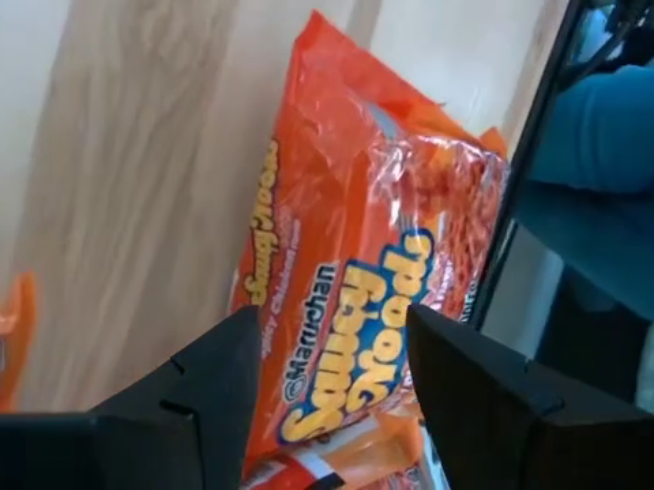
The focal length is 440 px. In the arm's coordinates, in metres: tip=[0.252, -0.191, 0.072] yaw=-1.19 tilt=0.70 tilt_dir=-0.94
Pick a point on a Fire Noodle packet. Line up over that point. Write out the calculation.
Fire Noodle packet: at (378, 198)
Spot straight below the gripper: (202, 274)
Gap right in the picture ~ 0.038 m
Gap up in the picture ~ 0.029 m
Picture right, in the arm's axes = (cos(yaw), sin(yaw)) = (cos(-1.19), sin(-1.19)) = (0.372, -0.928)
Picture up, in the arm's axes = (-sin(yaw), cos(yaw)) = (0.928, 0.372)
Move = gap right * picture right + gap up * picture up = 0.038 * (0.372, -0.928) + 0.029 * (0.928, 0.372) = (0.041, -0.024) m
Target = tip + move = (0.252, -0.191) + (0.041, -0.024) = (0.293, -0.215) m
Length of the move = sqrt(0.041**2 + (-0.024)**2) = 0.048 m
Lined up already (within 0.02 m)? 0.048 >= 0.02, so no
